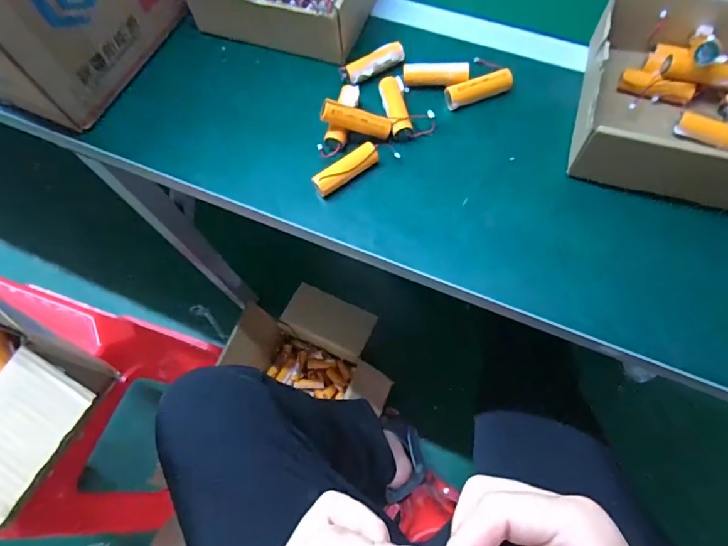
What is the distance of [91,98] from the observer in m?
0.501

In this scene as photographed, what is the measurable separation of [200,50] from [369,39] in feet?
0.694

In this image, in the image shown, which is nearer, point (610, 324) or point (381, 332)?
point (610, 324)

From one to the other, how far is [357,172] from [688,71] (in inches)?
13.54

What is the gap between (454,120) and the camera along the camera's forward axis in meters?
0.488

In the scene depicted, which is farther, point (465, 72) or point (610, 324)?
point (465, 72)

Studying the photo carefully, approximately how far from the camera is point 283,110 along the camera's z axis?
52.0cm

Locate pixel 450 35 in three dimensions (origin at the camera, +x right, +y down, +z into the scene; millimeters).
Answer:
(107, -290, 543)

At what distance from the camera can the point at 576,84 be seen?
492 millimetres

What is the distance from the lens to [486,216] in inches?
17.31

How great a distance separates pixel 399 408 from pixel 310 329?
11.22 inches

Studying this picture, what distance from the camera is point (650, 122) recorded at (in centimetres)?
45.8

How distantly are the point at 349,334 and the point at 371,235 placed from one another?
0.628 m

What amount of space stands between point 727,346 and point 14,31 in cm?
68.5

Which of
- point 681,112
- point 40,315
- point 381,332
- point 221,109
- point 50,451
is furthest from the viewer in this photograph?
point 381,332

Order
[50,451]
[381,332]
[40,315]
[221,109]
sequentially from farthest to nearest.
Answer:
[381,332] → [40,315] → [221,109] → [50,451]

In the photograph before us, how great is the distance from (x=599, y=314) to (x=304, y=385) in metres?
0.811

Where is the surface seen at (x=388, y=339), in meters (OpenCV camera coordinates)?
(0.059, 0.155, 1.043)

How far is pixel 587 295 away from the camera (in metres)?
0.406

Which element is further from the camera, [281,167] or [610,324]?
[281,167]

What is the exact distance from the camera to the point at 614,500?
1.828 feet

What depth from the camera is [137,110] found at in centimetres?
52.8

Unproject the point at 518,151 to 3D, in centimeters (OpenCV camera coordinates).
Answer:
(16.1, -12.6, 46.0)
